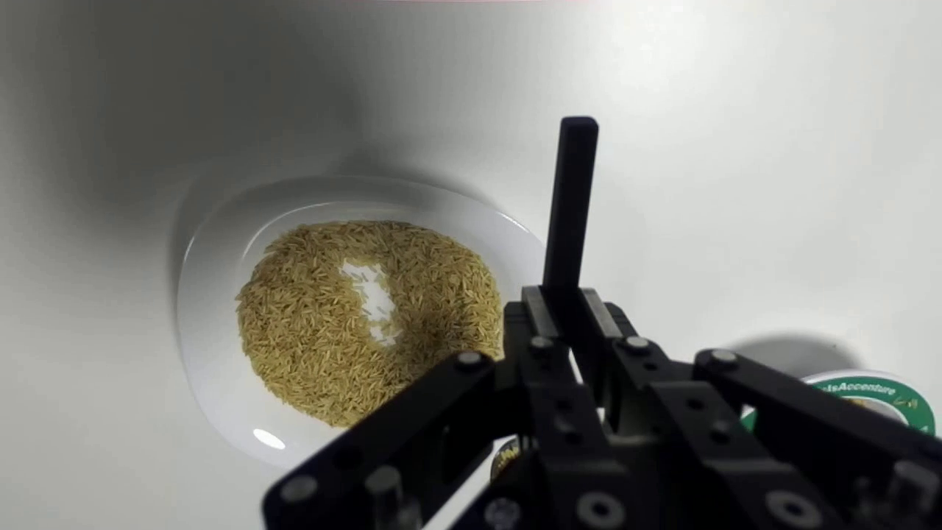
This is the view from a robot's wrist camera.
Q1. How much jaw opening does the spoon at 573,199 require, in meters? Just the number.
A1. 0.011

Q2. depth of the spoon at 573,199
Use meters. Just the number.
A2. 0.158

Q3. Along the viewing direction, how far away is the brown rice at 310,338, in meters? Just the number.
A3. 0.325

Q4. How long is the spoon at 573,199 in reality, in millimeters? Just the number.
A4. 53

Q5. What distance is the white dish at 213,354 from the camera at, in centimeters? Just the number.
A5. 31.8

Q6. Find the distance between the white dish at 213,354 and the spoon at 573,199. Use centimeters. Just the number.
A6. 25.4

